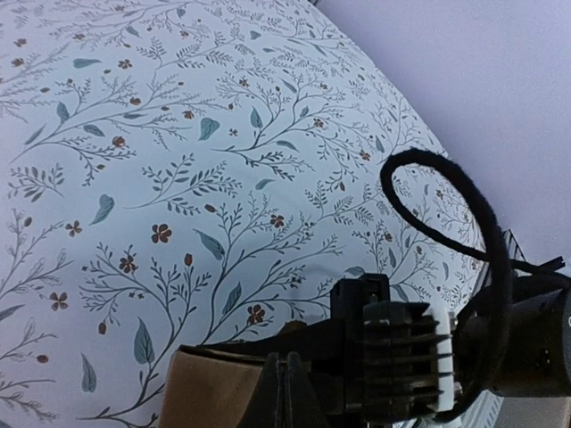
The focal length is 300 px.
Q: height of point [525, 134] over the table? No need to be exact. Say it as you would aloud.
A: one hundred forty-nine millimetres
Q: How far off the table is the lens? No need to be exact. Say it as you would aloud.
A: two hundred twenty-one millimetres
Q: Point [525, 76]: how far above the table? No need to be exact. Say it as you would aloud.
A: two hundred twenty-one millimetres
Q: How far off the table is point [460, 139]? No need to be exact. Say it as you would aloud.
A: twenty-six millimetres
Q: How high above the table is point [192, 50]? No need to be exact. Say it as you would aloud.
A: zero millimetres
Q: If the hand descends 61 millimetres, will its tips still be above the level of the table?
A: yes
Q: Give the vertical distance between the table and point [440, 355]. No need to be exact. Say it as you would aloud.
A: one hundred seventy millimetres
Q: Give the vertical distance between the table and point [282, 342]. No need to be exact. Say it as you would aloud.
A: eighty-two millimetres
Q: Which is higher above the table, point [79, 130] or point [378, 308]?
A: point [378, 308]
